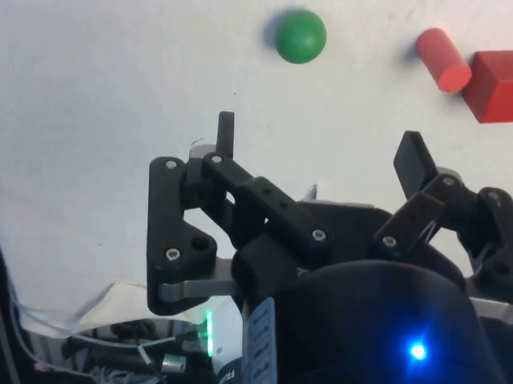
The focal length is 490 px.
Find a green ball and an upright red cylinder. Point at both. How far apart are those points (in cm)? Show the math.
Green ball: pixel (300, 35), depth ≈ 40.2 cm
Upright red cylinder: pixel (442, 58), depth ≈ 42.1 cm
Difference in the image plane ≈ 12.3 cm
Depth difference = 42.1 - 40.2 = 1.9 cm
Total distance = √(difference in the image plane² + depth difference²) = √(12.3² + 1.9²) = 12.4 cm
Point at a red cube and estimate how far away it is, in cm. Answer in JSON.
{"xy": [492, 85], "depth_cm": 44.9}
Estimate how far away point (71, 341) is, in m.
0.788
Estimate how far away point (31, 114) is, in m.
0.479
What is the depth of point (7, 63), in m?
0.437
